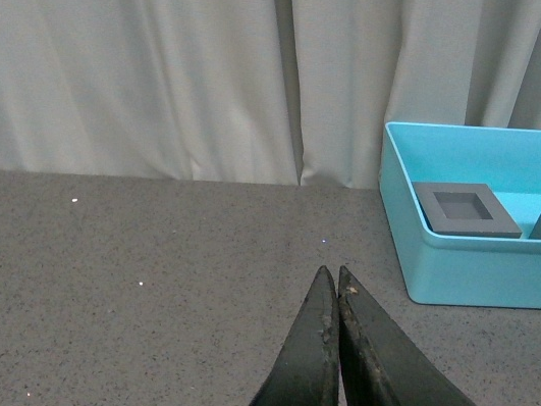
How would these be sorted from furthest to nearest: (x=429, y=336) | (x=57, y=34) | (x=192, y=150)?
(x=192, y=150), (x=57, y=34), (x=429, y=336)

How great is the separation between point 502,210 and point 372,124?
8.36 inches

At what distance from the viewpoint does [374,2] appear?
47.4 centimetres

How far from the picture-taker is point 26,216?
0.545 metres

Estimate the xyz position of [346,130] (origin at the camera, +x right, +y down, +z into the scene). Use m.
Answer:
(0.105, -0.099, 0.553)

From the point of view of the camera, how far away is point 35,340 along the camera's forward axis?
0.385m

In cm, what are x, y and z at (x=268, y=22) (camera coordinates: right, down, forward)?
(-0.2, -21.4, 48.3)

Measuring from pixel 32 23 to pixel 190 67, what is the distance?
0.646ft

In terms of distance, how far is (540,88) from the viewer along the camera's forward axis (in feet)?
1.744

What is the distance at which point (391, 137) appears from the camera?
0.516 meters

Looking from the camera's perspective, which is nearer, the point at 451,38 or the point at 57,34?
the point at 451,38

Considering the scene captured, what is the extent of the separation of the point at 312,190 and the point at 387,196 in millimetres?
119

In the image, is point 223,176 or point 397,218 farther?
point 223,176

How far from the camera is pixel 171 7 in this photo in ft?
1.614

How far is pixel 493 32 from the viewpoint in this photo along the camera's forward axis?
0.488 m

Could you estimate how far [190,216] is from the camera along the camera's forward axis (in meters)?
0.548

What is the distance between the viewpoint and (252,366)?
1.186 feet

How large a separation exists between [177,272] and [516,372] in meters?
0.350

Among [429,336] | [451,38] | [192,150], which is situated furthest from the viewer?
[192,150]

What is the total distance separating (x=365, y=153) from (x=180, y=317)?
0.342m

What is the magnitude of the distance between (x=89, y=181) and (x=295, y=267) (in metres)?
0.356

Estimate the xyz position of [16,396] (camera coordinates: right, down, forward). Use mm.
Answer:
(-209, 159, 340)

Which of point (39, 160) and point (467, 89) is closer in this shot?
point (467, 89)
